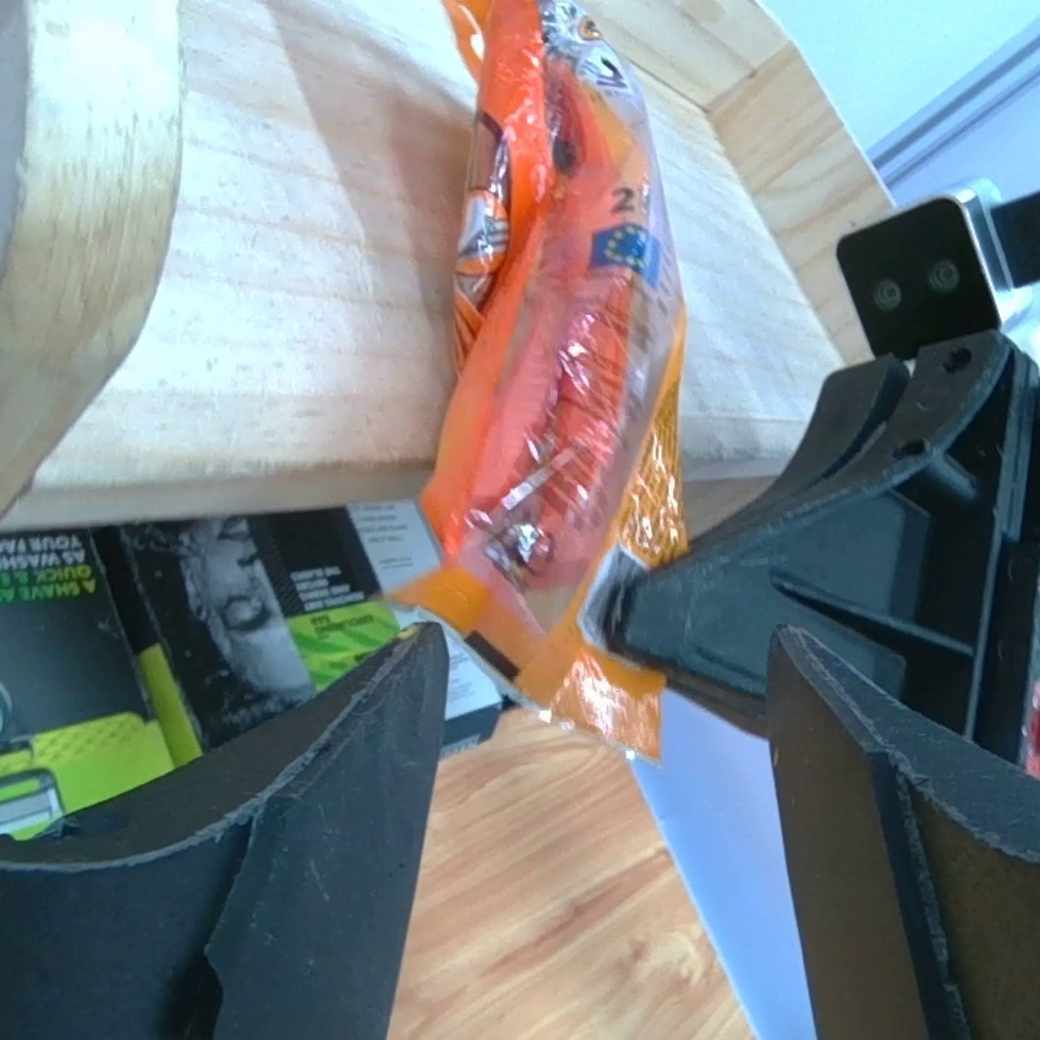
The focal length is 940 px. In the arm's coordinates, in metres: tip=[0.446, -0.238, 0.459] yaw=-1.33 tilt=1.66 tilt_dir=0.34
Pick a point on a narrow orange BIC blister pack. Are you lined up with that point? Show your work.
Narrow orange BIC blister pack: at (555, 486)
Spot straight below the gripper: (542, 688)
Offset right in the picture ≈ -0.016 m
Offset up in the picture ≈ 0.022 m
Picture right, in the arm's axes = (cos(yaw), sin(yaw)) = (cos(-1.33), sin(-1.33)) = (0.238, -0.971)
Picture up, in the arm's axes = (-sin(yaw), cos(yaw)) = (0.971, 0.238)
Move = offset right × picture right + offset up × picture up = -0.016 × (0.238, -0.971) + 0.022 × (0.971, 0.238) = (0.018, 0.021) m
Goal = tip + move = (0.446, -0.238) + (0.018, 0.021) = (0.464, -0.217) m
Distance to move = √(0.018² + 0.021²) = 0.028 m
Lined up (within 0.02 m)? 0.028 ≥ 0.02, so no
